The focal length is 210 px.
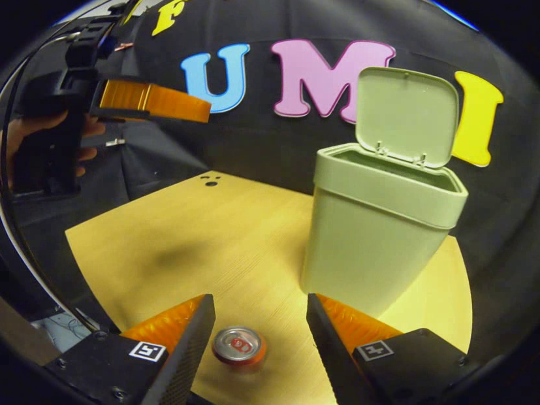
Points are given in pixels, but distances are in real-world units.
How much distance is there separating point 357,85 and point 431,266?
0.531 m

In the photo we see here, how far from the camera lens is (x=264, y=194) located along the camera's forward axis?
74.2 centimetres

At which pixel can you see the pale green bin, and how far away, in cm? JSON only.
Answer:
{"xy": [377, 242], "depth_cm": 23.6}

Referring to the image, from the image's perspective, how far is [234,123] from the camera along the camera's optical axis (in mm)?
715

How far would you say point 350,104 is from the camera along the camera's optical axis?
48.5cm

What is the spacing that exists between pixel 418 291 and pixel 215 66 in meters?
0.957

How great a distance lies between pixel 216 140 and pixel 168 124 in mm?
294

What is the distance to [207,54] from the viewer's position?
1.773 feet

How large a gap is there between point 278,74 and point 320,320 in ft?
2.211

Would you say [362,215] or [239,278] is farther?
[239,278]

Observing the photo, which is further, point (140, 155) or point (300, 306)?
point (140, 155)

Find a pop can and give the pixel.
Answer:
(238,347)

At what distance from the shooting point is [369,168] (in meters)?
0.212

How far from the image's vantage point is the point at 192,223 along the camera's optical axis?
0.541m

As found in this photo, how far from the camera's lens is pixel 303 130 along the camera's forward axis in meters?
0.611

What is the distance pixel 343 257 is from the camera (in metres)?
0.278

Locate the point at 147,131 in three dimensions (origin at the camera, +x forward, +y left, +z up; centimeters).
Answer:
(80.0, 55.9, 38.1)

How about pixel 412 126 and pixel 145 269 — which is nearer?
pixel 412 126

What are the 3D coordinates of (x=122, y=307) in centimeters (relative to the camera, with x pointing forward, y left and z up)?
(25.6, 26.0, -20.9)

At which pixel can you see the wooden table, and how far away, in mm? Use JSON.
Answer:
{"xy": [207, 242], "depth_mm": 468}
